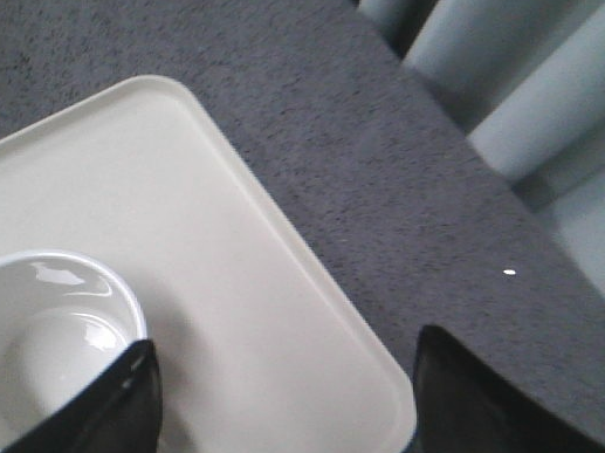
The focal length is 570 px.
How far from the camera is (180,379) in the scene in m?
0.338

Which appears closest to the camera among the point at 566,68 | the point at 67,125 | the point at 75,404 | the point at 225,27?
the point at 75,404

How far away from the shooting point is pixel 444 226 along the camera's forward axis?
41.8cm

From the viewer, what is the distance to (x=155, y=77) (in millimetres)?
399

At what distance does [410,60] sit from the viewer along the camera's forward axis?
17.97 inches

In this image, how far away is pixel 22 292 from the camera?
28.8cm

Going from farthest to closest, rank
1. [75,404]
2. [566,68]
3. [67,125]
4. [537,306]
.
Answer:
[537,306]
[67,125]
[566,68]
[75,404]

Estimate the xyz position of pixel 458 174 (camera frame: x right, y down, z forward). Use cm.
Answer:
(11.7, -3.9, 43.7)

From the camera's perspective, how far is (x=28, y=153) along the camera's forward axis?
370 mm

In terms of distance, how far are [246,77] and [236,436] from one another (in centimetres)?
25.1

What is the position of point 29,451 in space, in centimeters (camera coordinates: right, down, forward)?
(-3.5, 2.9, 7.4)

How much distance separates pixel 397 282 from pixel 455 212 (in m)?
0.075

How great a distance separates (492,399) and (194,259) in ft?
0.977

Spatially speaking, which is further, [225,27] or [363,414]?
[225,27]

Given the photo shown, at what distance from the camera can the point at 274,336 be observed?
14.11 inches

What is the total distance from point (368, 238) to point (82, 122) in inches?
8.25

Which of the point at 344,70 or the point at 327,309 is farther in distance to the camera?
the point at 344,70

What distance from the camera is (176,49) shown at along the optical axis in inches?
16.81

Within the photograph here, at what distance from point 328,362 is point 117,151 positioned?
196 millimetres

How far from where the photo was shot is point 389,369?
35.7 cm

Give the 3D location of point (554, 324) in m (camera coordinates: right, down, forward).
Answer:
(0.173, 0.067, 0.406)

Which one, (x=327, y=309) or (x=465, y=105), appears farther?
(x=465, y=105)

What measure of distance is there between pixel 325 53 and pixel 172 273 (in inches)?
8.46
